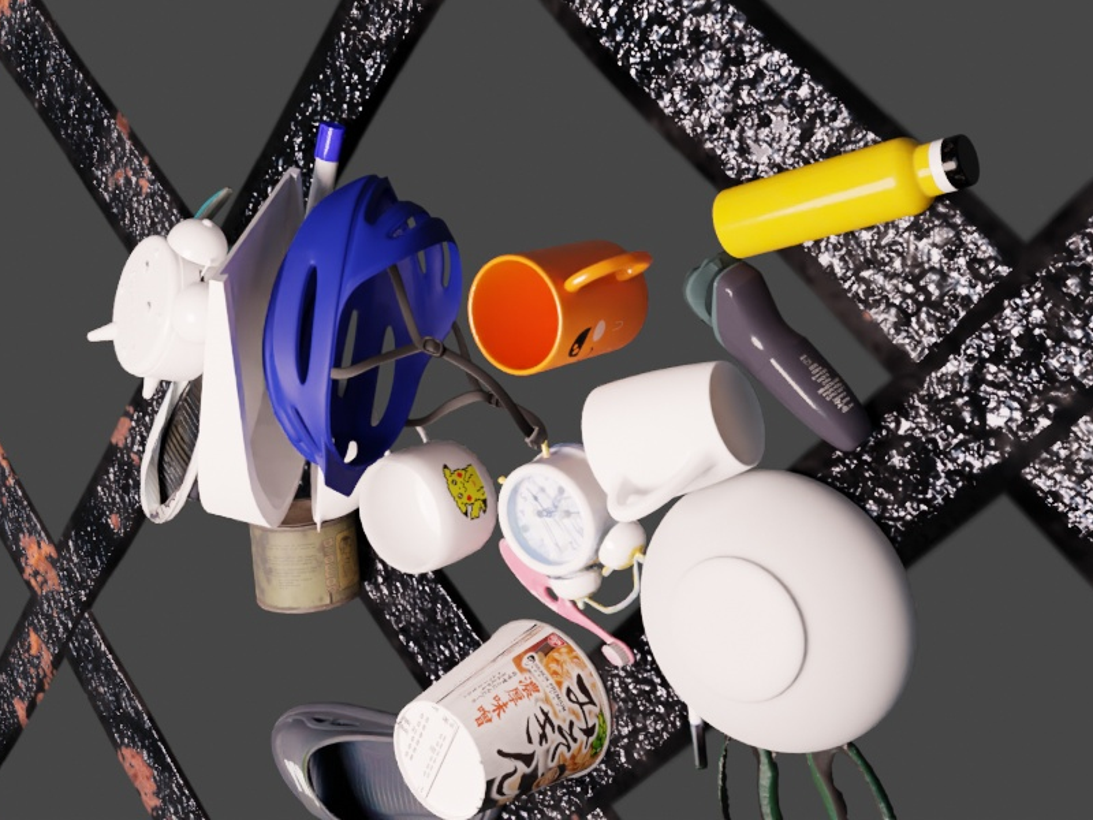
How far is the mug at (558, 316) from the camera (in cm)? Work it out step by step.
Edges: (468, 322), (648, 292)
Actual span parallel to the image plane: about 11.9 cm
Span in pixels = sqrt((648 - 468)^2 + (322 - 292)^2) = 182 px
Focal length: about 1250 px
Depth = focal length * actual span / span in pixels = 1250 * 11.9 / 182 = 81.7 cm
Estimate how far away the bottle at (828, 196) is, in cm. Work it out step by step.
Edges: (712, 227), (977, 157)
Actual span parallel to the image plane: about 15.5 cm
Span in pixels = sqrt((977 - 712)^2 + (227 - 157)^2) = 274 px
Depth = focal length * actual span / span in pixels = 1250 * 15.5 / 274 = 70.7 cm
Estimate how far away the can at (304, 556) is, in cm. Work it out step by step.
Edges: (304, 498), (304, 614)
Actual span parallel to the image plane: about 9.8 cm
Span in pixels = 614 - 498 = 116 px
Depth = focal length * actual span / span in pixels = 1250 * 9.8 / 116 = 105.6 cm
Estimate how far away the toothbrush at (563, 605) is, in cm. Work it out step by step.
Edges: (499, 550), (632, 664)
Actual span parallel to the image plane: about 12.8 cm
Span in pixels = sqrt((632 - 499)^2 + (664 - 550)^2) = 175 px
Depth = focal length * actual span / span in pixels = 1250 * 12.8 / 175 = 91.4 cm
